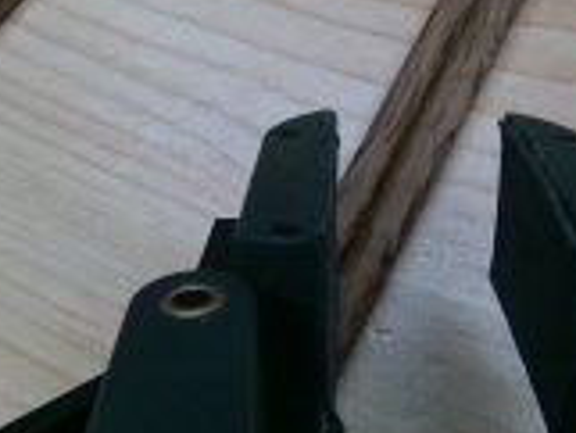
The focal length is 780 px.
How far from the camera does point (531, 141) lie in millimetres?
89

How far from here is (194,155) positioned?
0.457 feet

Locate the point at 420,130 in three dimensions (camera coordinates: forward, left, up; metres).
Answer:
(0.135, -0.024, 0.015)

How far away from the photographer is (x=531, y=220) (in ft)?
0.276

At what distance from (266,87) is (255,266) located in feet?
0.248

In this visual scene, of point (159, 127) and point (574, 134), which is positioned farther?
point (159, 127)

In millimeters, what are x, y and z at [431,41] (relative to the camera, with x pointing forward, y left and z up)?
(142, -27, 33)

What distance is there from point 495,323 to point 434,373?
0.013 m

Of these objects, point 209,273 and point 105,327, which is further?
point 105,327

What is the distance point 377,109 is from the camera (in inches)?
5.55

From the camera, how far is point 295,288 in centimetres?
7.5

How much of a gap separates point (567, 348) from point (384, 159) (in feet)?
0.200

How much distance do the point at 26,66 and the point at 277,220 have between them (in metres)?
0.093

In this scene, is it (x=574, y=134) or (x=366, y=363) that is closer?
(x=574, y=134)

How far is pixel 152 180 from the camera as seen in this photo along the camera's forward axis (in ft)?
0.451

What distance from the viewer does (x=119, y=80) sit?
147 mm

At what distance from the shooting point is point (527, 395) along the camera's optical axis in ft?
0.382

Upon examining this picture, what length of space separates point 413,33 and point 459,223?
41mm

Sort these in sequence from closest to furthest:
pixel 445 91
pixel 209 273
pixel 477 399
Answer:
pixel 209 273 < pixel 477 399 < pixel 445 91

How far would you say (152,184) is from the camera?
0.450 feet

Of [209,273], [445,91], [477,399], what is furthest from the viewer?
[445,91]

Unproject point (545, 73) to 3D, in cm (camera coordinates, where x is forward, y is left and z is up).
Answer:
(14.2, -4.9, 2.7)
